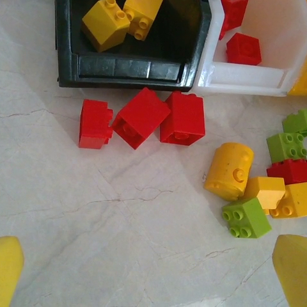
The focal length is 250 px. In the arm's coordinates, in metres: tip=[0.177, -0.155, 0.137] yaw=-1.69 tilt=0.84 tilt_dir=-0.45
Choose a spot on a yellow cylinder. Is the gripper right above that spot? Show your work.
Yellow cylinder: at (229, 169)
Going straight down, the gripper lands at: (94, 244)
Gap right in the picture ≈ 0.114 m
Gap up in the picture ≈ 0.064 m
Picture right, in the arm's axes = (cos(yaw), sin(yaw)) = (cos(-1.69), sin(-1.69)) = (-0.119, -0.993)
Picture up, in the arm's axes = (-sin(yaw), cos(yaw)) = (0.993, -0.119)
Move = gap right × picture right + gap up × picture up = 0.114 × (-0.119, -0.993) + 0.064 × (0.993, -0.119) = (0.050, -0.121) m
Goal = tip + move = (0.177, -0.155) + (0.050, -0.121) = (0.227, -0.276) m
Length of the move = √(0.050² + (-0.121)²) = 0.131 m
Lined up (within 0.02 m)? 0.131 ≥ 0.02, so no
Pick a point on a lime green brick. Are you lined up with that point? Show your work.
Lime green brick: at (247, 217)
Going straight down, the gripper lands at: (94, 244)
Gap right in the picture ≈ 0.125 m
Gap up in the picture ≈ 0.021 m
Picture right, in the arm's axes = (cos(yaw), sin(yaw)) = (cos(-1.69), sin(-1.69)) = (-0.119, -0.993)
Picture up, in the arm's axes = (-sin(yaw), cos(yaw)) = (0.993, -0.119)
Move = gap right × picture right + gap up × picture up = 0.125 × (-0.119, -0.993) + 0.021 × (0.993, -0.119) = (0.006, -0.127) m
Goal = tip + move = (0.177, -0.155) + (0.006, -0.127) = (0.183, -0.282) m
Length of the move = √(0.006² + (-0.127)²) = 0.127 m
Lined up (within 0.02 m)? 0.127 ≥ 0.02, so no
